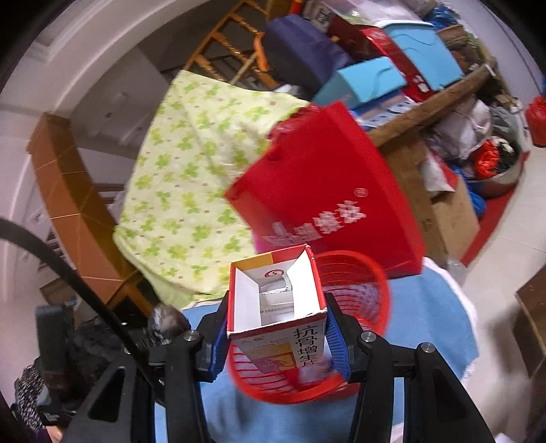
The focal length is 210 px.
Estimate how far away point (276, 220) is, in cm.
38.4
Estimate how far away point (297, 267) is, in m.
0.113
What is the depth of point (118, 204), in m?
3.337
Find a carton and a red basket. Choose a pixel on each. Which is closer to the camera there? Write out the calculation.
Carton: pixel (275, 297), depth ≈ 10.9 cm
Red basket: pixel (357, 282), depth ≈ 30.2 cm
Depths: 10.9 < 30.2
Answer: carton
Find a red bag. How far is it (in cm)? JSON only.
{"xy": [323, 188], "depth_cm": 30.0}
